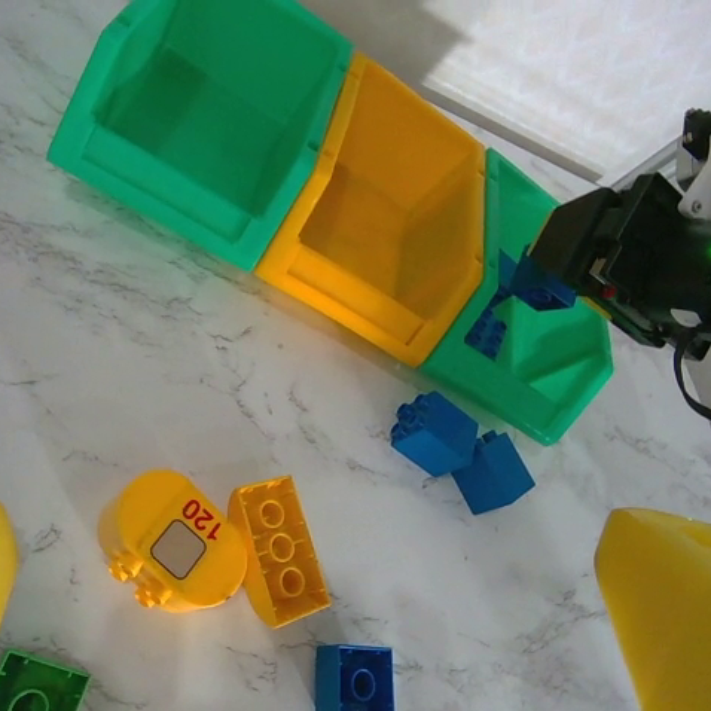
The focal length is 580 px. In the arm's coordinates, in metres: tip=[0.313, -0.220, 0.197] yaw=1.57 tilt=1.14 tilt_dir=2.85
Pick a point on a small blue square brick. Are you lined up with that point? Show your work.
Small blue square brick: at (499, 476)
Where the gripper would land, going straight down: (60, 626)
Error right in the image ≈ 0.229 m
Error up in the image ≈ 0.096 m
Image right, in the arm's axes = (cos(yaw), sin(yaw)) = (cos(1.57), sin(1.57)) = (0.001, 1.000)
Image up, in the arm's axes = (-sin(yaw), cos(yaw)) = (-1.000, 0.001)
Move = error right × image right + error up × image up = 0.229 × (0.001, 1.000) + 0.096 × (-1.000, 0.001) = (-0.096, 0.229) m
Target = tip + move = (0.313, -0.220) + (-0.096, 0.229) = (0.217, 0.009) m
Length of the move = √((-0.096)² + 0.229²) = 0.248 m
Lined up (within 0.02 m)? 0.248 ≥ 0.02, so no
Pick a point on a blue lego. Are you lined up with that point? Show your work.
Blue lego: at (353, 676)
Where the gripper would land, going straight down: (60, 626)
Error right in the image ≈ 0.128 m
Error up in the image ≈ -0.013 m
Image right, in the arm's axes = (cos(yaw), sin(yaw)) = (cos(1.57), sin(1.57)) = (0.001, 1.000)
Image up, in the arm's axes = (-sin(yaw), cos(yaw)) = (-1.000, 0.001)
Move = error right × image right + error up × image up = 0.128 × (0.001, 1.000) + (-0.013) × (-1.000, 0.001) = (0.013, 0.128) m
Target = tip + move = (0.313, -0.220) + (0.013, 0.128) = (0.326, -0.092) m
Length of the move = √(0.013² + 0.128²) = 0.129 m
Lined up (within 0.02 m)? 0.129 ≥ 0.02, so no
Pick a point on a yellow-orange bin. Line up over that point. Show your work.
Yellow-orange bin: at (377, 246)
Where the gripper would land, going straight down: (60, 626)
Error right in the image ≈ 0.167 m
Error up in the image ≈ 0.270 m
Image right, in the arm's axes = (cos(yaw), sin(yaw)) = (cos(1.57), sin(1.57)) = (0.001, 1.000)
Image up, in the arm's axes = (-sin(yaw), cos(yaw)) = (-1.000, 0.001)
Move = error right × image right + error up × image up = 0.167 × (0.001, 1.000) + 0.270 × (-1.000, 0.001) = (-0.270, 0.167) m
Target = tip + move = (0.313, -0.220) + (-0.270, 0.167) = (0.043, -0.053) m
Length of the move = √((-0.270)² + 0.167²) = 0.317 m
Lined up already (within 0.02 m)? 0.317 ≥ 0.02, so no
